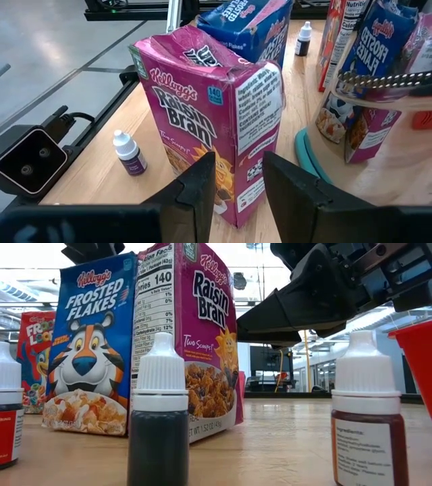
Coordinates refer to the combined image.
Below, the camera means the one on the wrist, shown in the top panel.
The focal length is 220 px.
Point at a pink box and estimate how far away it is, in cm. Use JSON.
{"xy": [216, 122], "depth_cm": 10.0}
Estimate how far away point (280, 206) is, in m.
0.082
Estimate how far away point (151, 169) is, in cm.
20.7
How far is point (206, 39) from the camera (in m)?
0.123
